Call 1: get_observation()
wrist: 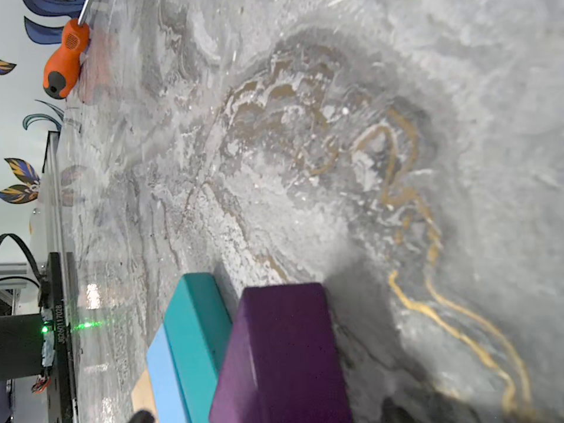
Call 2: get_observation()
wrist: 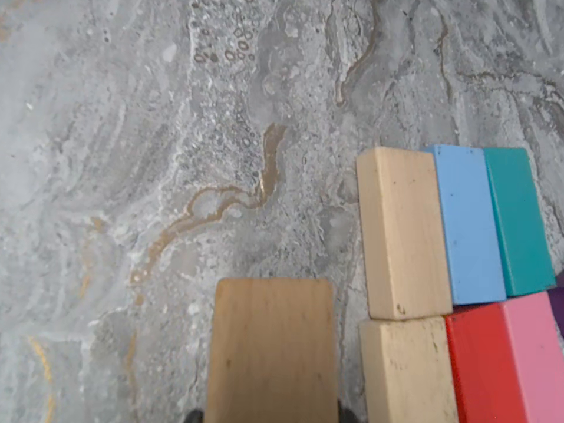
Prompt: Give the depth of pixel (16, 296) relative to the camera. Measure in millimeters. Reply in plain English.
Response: Pixel (16, 296) appears at a camera distance of 103 millimetres.

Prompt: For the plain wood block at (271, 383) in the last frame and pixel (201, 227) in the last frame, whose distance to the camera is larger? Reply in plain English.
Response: Of the plain wood block at (271, 383) in the last frame and pixel (201, 227) in the last frame, the one with the larger depth is pixel (201, 227) in the last frame.

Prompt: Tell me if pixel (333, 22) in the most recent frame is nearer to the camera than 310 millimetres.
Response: yep

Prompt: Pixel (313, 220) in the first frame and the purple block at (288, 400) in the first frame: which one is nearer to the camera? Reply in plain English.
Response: Pixel (313, 220) in the first frame and the purple block at (288, 400) in the first frame differ in depth, and the closer of them is the purple block at (288, 400) in the first frame.

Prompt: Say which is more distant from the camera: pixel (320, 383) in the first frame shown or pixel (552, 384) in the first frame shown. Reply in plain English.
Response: Between pixel (320, 383) in the first frame shown and pixel (552, 384) in the first frame shown, the object deeper in the scene is pixel (320, 383) in the first frame shown.

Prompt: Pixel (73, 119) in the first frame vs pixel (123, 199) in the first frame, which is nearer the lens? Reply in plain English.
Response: Of the two, pixel (73, 119) in the first frame and pixel (123, 199) in the first frame, the one nearest the camera is pixel (123, 199) in the first frame.

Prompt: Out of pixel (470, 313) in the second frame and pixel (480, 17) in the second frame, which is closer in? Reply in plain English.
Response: Measured from the camera, the closer of pixel (470, 313) in the second frame and pixel (480, 17) in the second frame is pixel (470, 313) in the second frame.

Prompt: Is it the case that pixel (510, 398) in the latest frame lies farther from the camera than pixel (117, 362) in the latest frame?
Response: yep

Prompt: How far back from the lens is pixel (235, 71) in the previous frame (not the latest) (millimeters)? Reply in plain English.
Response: The camera is separated from pixel (235, 71) in the previous frame (not the latest) by 156 millimetres.

